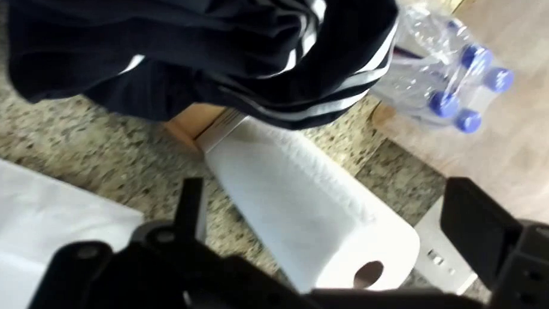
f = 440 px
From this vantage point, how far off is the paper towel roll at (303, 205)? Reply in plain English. The paper towel roll at (303, 205) appears at a camera distance of 47.3 centimeters.
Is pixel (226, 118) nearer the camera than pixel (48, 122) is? no
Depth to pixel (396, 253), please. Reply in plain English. Looking through the camera, pixel (396, 253) is about 47.0 centimeters away.
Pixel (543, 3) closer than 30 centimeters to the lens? no
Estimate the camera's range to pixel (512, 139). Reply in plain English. Seen from the camera, pixel (512, 139) lies at a depth of 62.2 centimeters.
